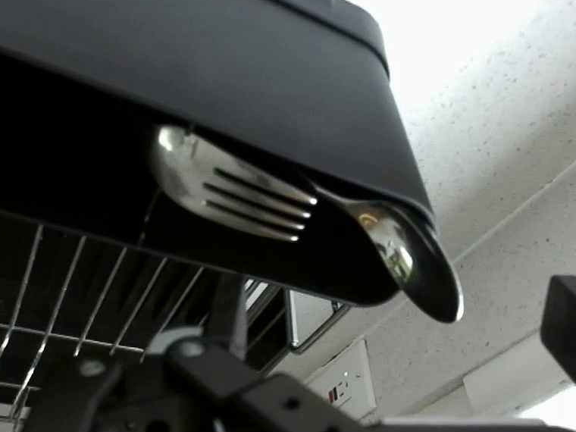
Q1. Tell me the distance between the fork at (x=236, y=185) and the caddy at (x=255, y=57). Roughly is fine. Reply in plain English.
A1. Approximately 6 centimetres.

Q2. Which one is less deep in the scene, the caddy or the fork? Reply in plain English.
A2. The closer one is the fork.

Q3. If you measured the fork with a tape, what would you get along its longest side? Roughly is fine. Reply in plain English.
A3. I'd put the fork at 5 centimetres.

